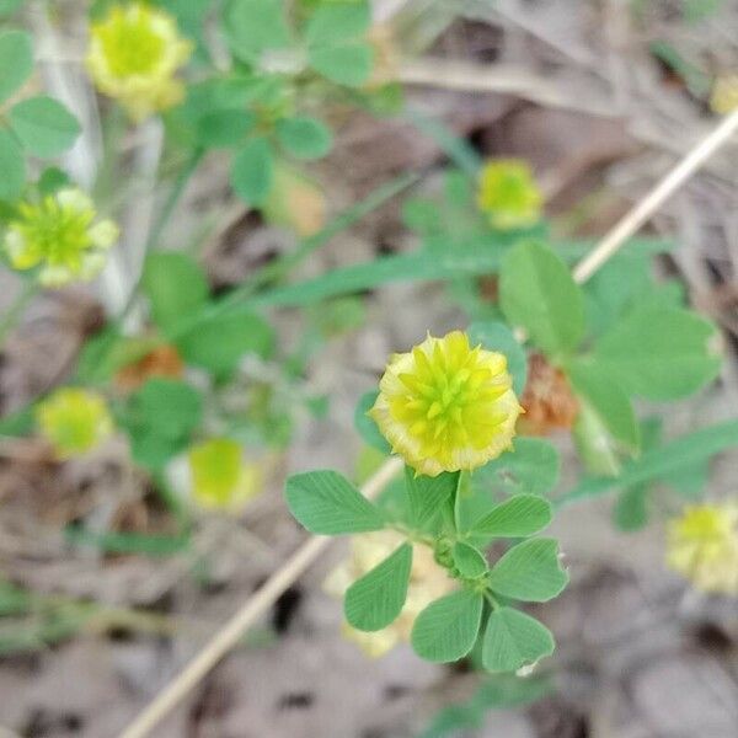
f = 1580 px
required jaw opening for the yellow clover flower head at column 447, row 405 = 1.1 cm.
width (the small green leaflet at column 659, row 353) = 0.9 cm.
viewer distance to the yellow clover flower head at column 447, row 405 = 11.7 cm.
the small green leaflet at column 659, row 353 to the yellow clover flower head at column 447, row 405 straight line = 4.5 cm.
